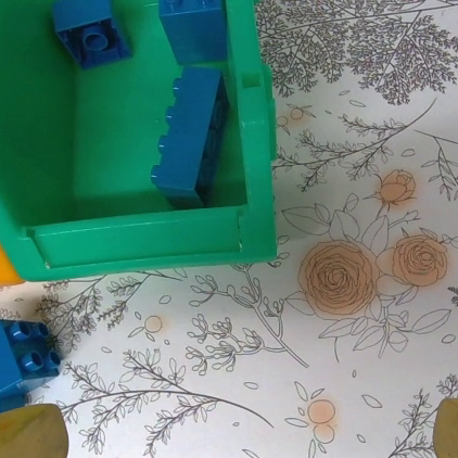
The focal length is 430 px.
The forward distance from the fingertips along the approach axis to the green bin seen at <144, 244> is 10.3 centimeters.
Measured against the claw, the green bin seen at <144, 244> lies left.
